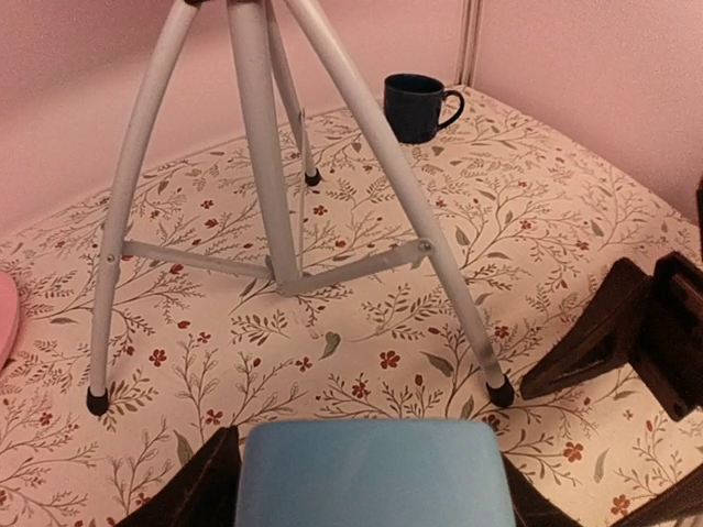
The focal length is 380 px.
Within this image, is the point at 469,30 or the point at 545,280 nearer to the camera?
the point at 545,280

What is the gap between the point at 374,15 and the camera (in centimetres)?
56.8

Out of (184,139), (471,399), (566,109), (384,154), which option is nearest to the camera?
(384,154)

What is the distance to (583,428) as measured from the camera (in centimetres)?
24.2

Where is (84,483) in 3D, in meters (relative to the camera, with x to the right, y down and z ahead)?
(-0.206, 0.171, 0.204)

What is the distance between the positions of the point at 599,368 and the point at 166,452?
0.953 feet

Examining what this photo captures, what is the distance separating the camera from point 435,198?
442mm

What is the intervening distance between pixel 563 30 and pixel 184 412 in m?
0.804

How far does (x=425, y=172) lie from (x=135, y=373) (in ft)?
1.353

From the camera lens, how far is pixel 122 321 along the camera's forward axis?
0.313 m

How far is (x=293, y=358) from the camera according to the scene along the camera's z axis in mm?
295

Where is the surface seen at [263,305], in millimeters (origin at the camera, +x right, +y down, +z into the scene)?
(-79, 38, 332)

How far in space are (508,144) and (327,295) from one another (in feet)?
1.343

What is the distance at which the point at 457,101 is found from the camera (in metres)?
0.667

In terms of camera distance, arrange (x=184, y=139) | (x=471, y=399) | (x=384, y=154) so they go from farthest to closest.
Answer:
1. (x=184, y=139)
2. (x=471, y=399)
3. (x=384, y=154)

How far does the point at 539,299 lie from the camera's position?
334mm

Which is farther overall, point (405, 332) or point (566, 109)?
point (566, 109)

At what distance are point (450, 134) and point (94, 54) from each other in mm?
545

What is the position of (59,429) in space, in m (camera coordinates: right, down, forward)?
(-0.248, 0.143, 0.231)

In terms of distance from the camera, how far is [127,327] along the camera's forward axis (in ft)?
1.012

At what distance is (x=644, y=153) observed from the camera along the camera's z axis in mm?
497

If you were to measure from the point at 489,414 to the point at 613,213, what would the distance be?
1.191ft
